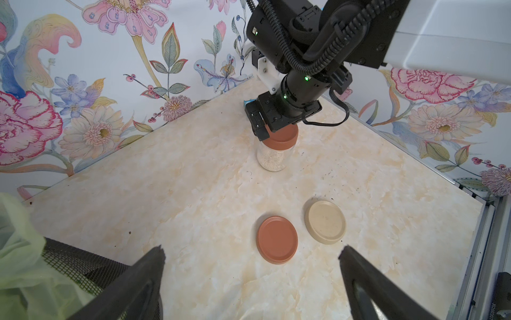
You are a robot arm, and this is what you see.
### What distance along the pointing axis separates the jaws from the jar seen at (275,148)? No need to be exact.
273 millimeters along the approach axis.

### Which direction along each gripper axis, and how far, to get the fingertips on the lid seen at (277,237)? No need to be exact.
The gripper should go 49 millimeters right, 207 millimeters down and 187 millimeters forward.

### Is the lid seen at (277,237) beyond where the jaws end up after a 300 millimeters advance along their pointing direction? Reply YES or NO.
NO

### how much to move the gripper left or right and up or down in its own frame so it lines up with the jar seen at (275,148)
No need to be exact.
In the gripper frame, pointing the fingers straight at the jar seen at (275,148) calls for a shift of 47 millimeters right and 65 millimeters down.

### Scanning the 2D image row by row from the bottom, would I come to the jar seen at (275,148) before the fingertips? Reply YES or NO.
NO.

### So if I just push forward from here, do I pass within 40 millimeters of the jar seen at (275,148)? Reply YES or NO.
NO

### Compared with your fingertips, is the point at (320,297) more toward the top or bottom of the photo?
The point at (320,297) is nearer the bottom of the photo than the fingertips.

